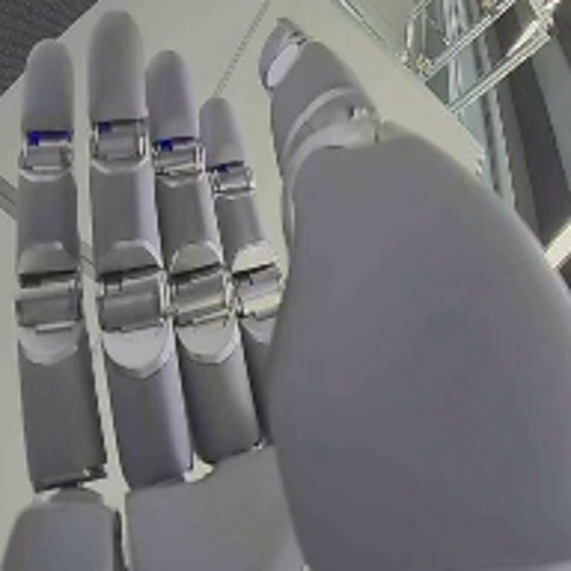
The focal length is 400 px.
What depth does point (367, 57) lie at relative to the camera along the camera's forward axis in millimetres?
1350

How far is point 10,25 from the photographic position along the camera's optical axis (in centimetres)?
27.0

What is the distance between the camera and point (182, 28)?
1.318 m

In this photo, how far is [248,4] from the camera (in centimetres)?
138.5

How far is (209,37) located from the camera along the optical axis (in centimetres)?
140.4

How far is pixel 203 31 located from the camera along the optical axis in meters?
1.377

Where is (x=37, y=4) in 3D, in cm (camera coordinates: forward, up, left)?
(29.4, 19.4, 23.5)

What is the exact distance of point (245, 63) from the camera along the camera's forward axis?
151.9 cm

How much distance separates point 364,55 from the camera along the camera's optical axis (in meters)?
1.343

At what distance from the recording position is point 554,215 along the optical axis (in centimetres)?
231.9
